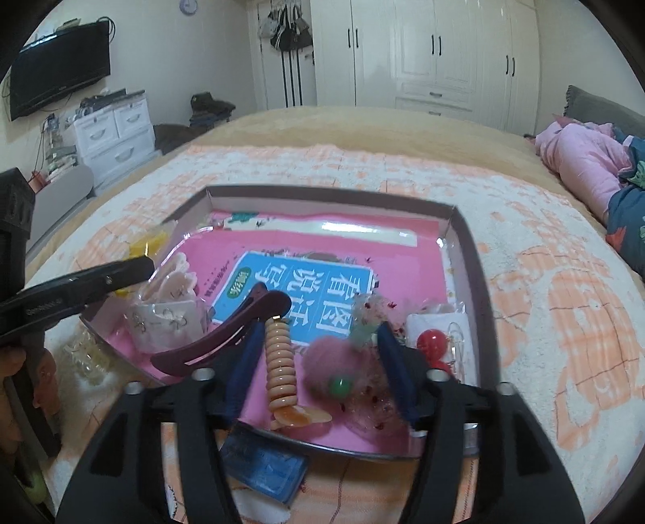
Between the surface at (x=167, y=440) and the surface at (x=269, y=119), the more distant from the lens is the surface at (x=269, y=119).
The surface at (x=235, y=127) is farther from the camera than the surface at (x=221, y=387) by 30.4 inches.
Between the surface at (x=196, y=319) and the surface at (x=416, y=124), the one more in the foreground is the surface at (x=196, y=319).
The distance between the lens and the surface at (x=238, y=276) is 8.4 inches.
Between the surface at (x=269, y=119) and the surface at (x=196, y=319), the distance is 42.3 inches.
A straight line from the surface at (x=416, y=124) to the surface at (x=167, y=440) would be 43.1 inches long.
